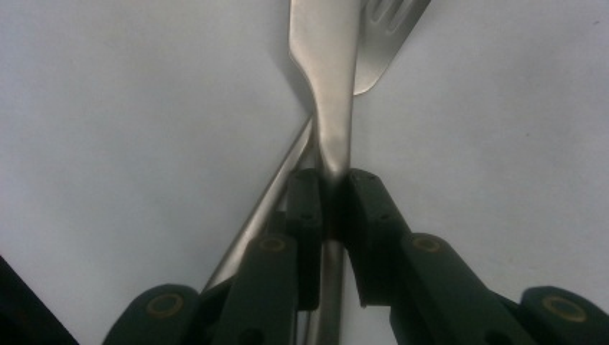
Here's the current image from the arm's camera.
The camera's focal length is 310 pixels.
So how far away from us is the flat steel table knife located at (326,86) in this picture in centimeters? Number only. 8.5
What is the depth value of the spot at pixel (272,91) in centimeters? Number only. 10.5
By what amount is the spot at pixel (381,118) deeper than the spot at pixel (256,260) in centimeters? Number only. 4.7
